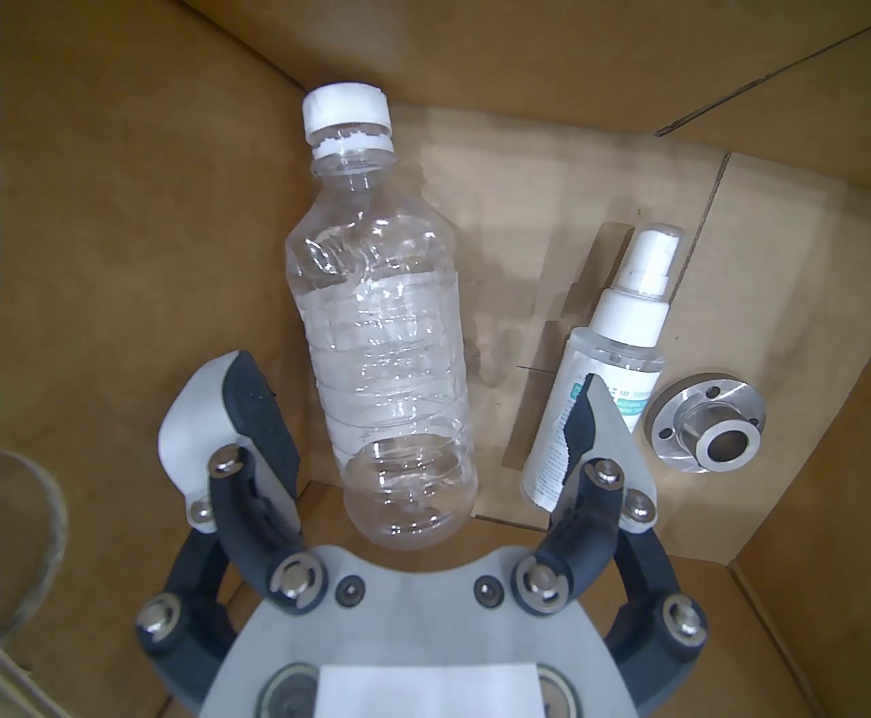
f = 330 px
The true width of the metal flange located at column 705, row 422 is 0.06 m.
The distance separating the bottle located at column 618, row 343 and the metal flange located at column 705, row 422 is roughly 0.07 m.
The metal flange located at column 705, row 422 appears at a camera distance of 0.16 m.
